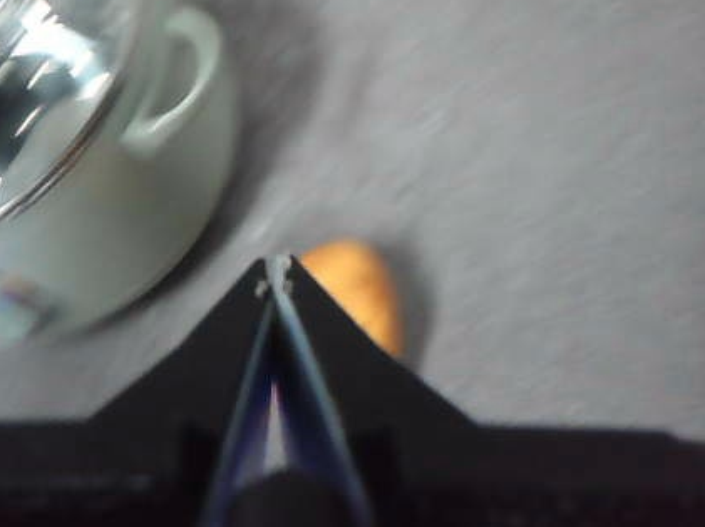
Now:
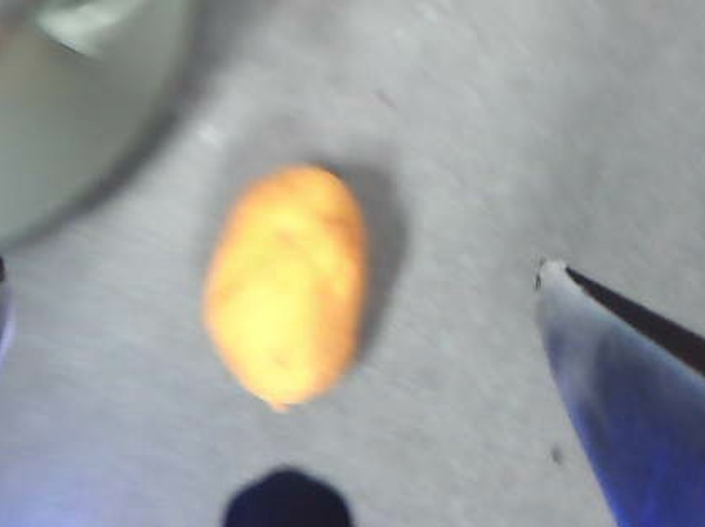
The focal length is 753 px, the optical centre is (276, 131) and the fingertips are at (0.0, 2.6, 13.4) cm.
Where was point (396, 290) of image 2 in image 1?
[427, 349]
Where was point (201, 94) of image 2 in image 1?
[247, 198]
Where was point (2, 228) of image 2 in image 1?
[95, 306]
